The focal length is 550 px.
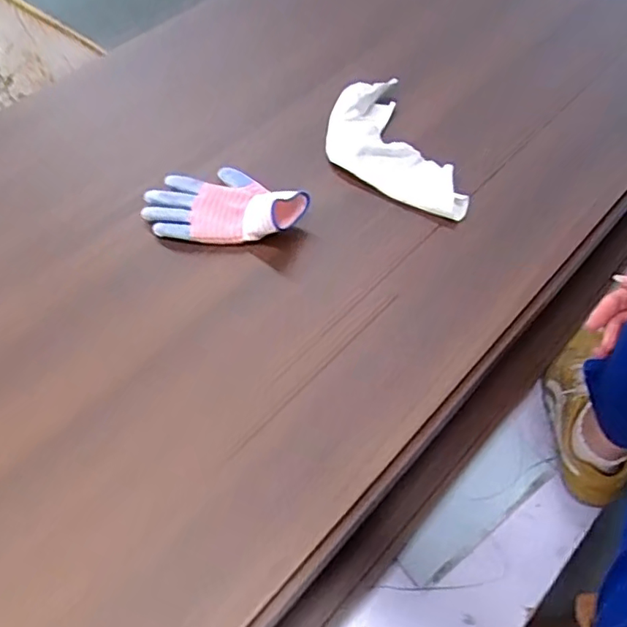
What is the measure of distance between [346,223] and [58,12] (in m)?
1.946

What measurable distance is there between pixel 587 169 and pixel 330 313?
0.404 meters

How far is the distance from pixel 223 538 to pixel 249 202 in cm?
35.3

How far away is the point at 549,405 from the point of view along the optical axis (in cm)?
72.5

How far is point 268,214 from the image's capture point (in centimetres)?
59.9

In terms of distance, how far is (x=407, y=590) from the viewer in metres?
0.636

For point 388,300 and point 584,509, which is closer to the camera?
point 388,300

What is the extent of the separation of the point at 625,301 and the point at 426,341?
0.189m

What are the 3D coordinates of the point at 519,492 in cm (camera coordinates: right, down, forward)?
(26.1, 22.7, 69.5)

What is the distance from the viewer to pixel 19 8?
106.3cm

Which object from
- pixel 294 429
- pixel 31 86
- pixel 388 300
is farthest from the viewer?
pixel 31 86

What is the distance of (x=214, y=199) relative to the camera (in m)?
0.630

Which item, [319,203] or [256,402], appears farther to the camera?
[319,203]

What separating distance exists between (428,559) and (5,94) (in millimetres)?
1130

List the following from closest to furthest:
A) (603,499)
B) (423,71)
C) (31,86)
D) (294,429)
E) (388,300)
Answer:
(294,429) < (388,300) < (603,499) < (423,71) < (31,86)

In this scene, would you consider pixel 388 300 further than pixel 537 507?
No

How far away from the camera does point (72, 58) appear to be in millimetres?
1131

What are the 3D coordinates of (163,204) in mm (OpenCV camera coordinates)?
(-176, -128, 643)

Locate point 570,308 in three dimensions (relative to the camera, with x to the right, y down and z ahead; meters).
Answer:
(0.341, -0.006, 0.729)

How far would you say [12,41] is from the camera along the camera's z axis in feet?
3.506

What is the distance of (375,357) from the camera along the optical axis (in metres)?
0.550

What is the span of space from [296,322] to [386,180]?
0.212 meters

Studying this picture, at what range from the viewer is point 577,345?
76.3 centimetres
